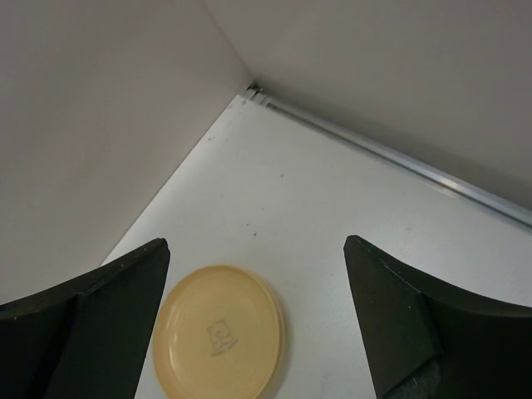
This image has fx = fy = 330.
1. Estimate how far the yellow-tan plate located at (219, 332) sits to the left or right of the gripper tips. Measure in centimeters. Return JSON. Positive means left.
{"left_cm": 6.5}
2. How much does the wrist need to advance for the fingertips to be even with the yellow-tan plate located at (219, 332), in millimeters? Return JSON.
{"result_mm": 80}
